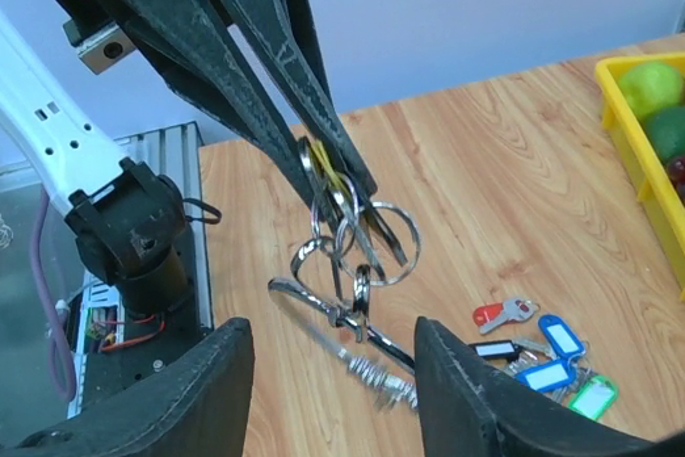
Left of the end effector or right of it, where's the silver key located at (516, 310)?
Easy: right.
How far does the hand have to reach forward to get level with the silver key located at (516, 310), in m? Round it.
Roughly 0.20 m.
